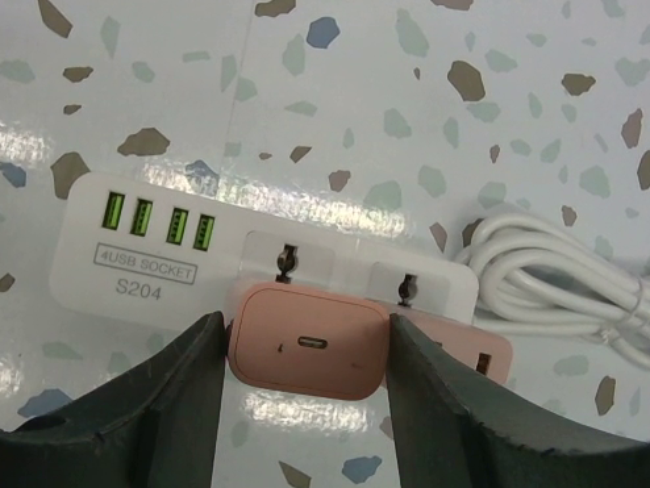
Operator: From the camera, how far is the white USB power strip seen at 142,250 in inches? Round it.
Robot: The camera is 7 inches from the white USB power strip seen at 142,250.
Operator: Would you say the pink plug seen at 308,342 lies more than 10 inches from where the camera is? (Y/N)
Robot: N
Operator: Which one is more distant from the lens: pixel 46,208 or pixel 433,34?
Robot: Pixel 433,34 is further.
